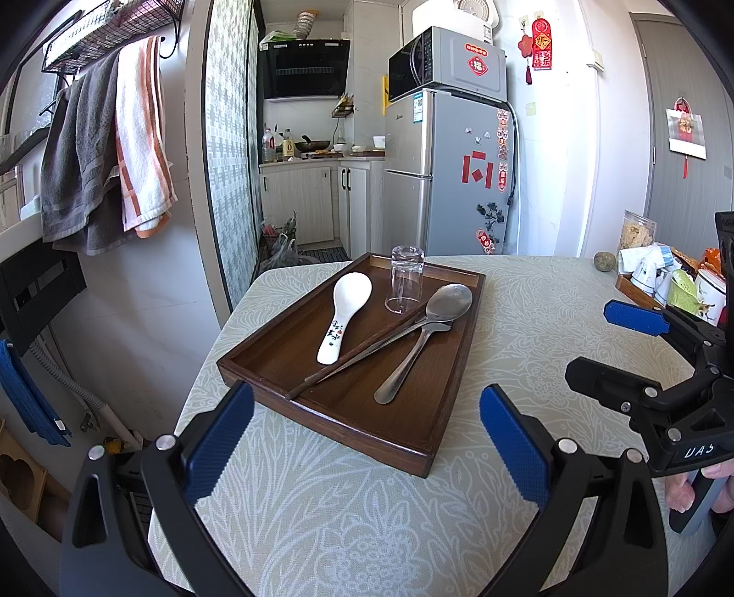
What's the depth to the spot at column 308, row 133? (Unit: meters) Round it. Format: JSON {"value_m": 2.13}
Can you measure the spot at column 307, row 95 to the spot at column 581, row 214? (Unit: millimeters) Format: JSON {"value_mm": 2289}
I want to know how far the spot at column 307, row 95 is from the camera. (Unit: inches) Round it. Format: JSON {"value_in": 76}
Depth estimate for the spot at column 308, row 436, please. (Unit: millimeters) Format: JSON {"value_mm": 184}
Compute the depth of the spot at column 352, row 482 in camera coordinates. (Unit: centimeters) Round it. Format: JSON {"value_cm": 15}
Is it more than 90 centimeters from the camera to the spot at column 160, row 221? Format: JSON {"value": false}
